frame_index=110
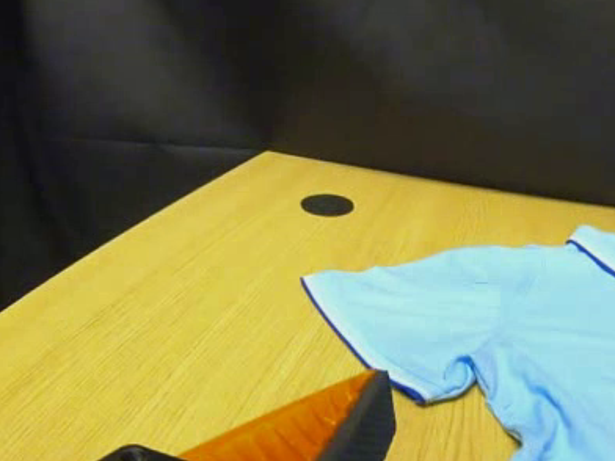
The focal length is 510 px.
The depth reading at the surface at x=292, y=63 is 57.4 cm.
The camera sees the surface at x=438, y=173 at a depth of 58.0 cm.
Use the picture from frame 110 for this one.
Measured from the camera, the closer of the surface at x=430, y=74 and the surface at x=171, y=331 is the surface at x=171, y=331.
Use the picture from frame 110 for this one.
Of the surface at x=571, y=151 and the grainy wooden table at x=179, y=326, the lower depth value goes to the grainy wooden table at x=179, y=326.
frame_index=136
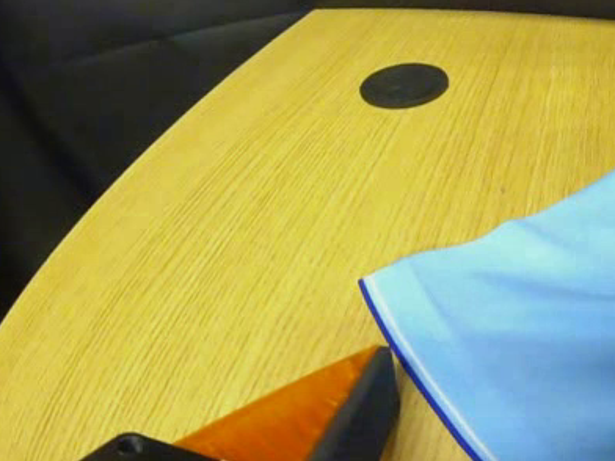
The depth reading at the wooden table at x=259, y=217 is 22.1 cm.
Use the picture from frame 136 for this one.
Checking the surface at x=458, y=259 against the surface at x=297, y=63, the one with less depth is the surface at x=458, y=259.
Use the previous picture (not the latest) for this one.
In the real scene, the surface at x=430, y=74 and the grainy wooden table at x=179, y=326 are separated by 40.0 cm, point to point.
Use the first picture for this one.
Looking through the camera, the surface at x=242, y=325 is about 31.6 cm away.
